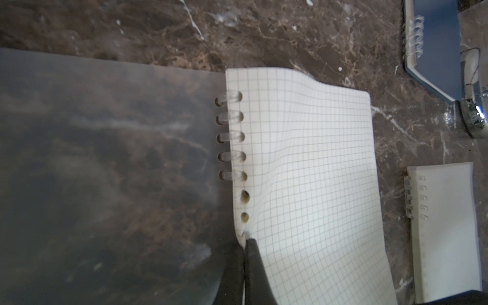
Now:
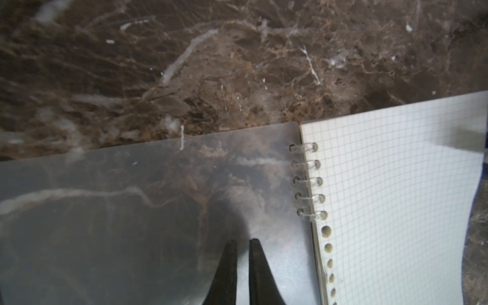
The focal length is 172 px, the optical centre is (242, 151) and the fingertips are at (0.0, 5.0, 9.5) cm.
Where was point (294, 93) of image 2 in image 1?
[167, 45]
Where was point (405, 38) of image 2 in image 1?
[306, 11]
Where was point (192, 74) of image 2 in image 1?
out of view
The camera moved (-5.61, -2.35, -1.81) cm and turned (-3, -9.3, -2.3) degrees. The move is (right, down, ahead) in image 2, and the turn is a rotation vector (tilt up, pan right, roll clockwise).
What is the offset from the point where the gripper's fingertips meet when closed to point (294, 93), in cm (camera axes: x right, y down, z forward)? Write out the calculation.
In image 1: (167, 45)
Lens distortion: small
With the camera's turn undone = (167, 45) rotated by (3, 9.3, 2.3) degrees = (201, 36)
Parallax in x = 201 − 294 = -93 px
Pixels from centre = 201 − 242 = -41 px
Depth = (focal length × move right − pixels from centre × move ahead) ÷ parallax = (172 × (-5.61) − (-41) × (-1.81)) ÷ (-93) = (-964.92 − 74.21) ÷ (-93) = -1039.13 ÷ (-93) = 11.2 cm
Right of the camera ≈ 3.4 cm
Down from the camera ≈ -3.5 cm
From the fingertips = (right, down, depth) − fingertips = (3.4, -3.5, 11.2) − (0.0, 5.0, 9.5) = (3.4, -8.5, 1.7) cm
Is that point where the fingertips would close? no
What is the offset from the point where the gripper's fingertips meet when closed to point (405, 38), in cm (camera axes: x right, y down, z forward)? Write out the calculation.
In image 1: (306, 11)
Lens distortion: small
With the camera's turn undone = (306, 11) rotated by (3, 9.3, 2.3) degrees = (351, -14)
Parallax in x = 351 − 405 = -54 px
Pixels from centre = 351 − 242 = 109 px
Depth = (focal length × move right − pixels from centre × move ahead) ÷ parallax = (172 × (-5.61) − 109 × (-1.81)) ÷ (-54) = (-964.92 − (-197.29)) ÷ (-54) = -767.63 ÷ (-54) = 14.2 cm
Right of the camera ≈ 13.6 cm
Down from the camera ≈ -8.8 cm
From the fingertips = (right, down, depth) − fingertips = (13.6, -8.8, 14.2) − (0.0, 5.0, 9.5) = (13.6, -13.8, 4.7) cm
Is that point where the fingertips would close? no
